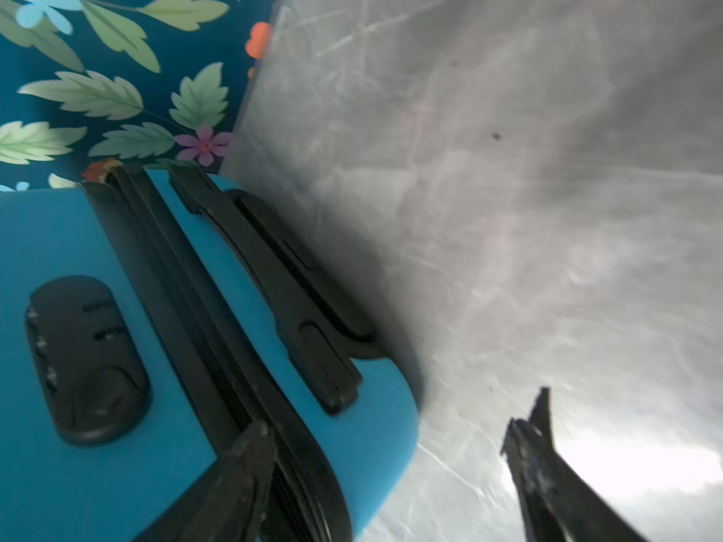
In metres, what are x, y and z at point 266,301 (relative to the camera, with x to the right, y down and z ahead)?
(-0.056, 0.017, 0.192)

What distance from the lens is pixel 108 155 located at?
0.318 metres

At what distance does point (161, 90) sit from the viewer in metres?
0.282

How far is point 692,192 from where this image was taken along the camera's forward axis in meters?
0.101

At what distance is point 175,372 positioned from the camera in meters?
0.166

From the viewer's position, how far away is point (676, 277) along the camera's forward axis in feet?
0.358

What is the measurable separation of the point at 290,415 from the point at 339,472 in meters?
0.035

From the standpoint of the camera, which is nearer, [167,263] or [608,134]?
[608,134]

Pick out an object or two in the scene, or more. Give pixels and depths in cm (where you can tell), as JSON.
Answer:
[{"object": "black lock", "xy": [87, 357], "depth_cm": 15.3}, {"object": "black carry handle", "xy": [270, 290]}]

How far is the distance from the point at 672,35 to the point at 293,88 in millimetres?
222

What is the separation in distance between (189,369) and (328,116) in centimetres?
17.5

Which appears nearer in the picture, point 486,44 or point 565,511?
point 565,511

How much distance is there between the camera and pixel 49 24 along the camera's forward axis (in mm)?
215

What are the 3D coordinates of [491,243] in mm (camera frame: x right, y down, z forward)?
(71, -14, 158)

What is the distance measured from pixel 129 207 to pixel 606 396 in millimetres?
303

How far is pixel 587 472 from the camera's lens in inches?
5.92

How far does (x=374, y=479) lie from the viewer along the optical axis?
0.167 m

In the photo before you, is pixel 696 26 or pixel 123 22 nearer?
pixel 696 26
